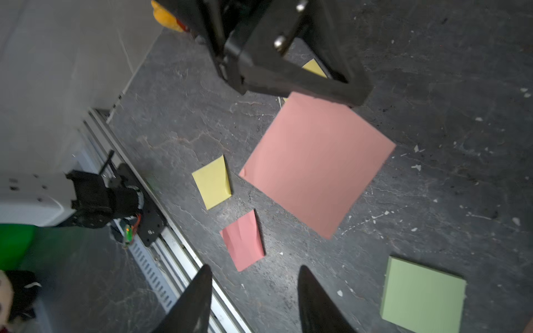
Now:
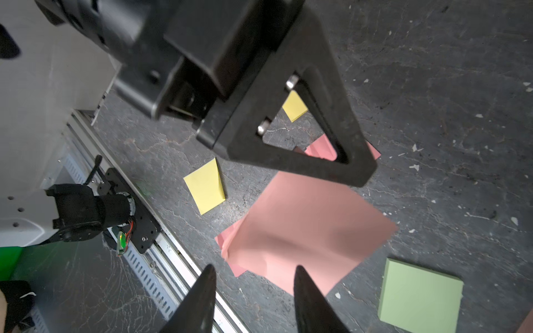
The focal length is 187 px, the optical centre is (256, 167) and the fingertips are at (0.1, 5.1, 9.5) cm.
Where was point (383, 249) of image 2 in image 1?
[385, 247]
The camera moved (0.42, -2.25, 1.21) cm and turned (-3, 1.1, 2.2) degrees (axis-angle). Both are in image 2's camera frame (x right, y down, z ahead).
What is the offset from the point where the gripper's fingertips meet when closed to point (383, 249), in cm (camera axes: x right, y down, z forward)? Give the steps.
In image 1: (385, 247)
Lens distortion: small
With the camera's turn undone = (385, 247) rotated by (3, -1.1, -2.2) degrees = (380, 230)
Disparity in y = 230 - 249 = -19 px
Pixels from centre = 230 - 167 = 63 px
Depth = (focal length * move down - pixels from centre * move ahead) / disparity = (187 * (-2.25) - 63 * 1.21) / (-19) = (-420.75 - 76.23) / (-19) = -496.98 / (-19) = 26.2 cm
Right of the camera: about 17.8 cm
Down from the camera: about 10.8 cm
From the fingertips = (right, down, depth) - fingertips = (17.8, 10.8, 26.2) - (0.1, 5.1, 9.5) = (17.7, 5.7, 16.7) cm
Between the fingers? no
